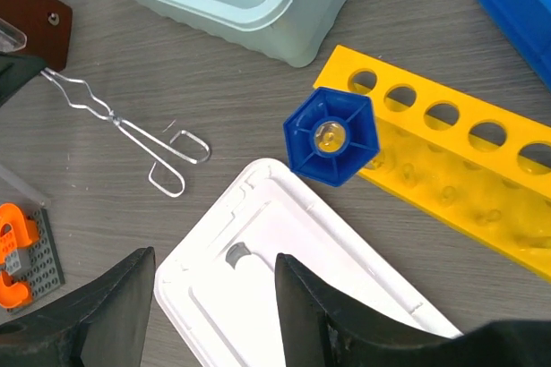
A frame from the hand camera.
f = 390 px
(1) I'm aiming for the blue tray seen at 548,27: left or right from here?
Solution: right
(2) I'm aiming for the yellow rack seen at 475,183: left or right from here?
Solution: right
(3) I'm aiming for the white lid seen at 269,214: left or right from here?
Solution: right
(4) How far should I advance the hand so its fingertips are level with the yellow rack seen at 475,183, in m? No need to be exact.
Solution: roughly 0.14 m
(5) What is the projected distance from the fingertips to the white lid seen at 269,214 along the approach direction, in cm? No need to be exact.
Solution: roughly 19 cm
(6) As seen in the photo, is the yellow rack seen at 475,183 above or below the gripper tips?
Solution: above
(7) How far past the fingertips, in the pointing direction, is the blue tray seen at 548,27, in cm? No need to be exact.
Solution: roughly 19 cm
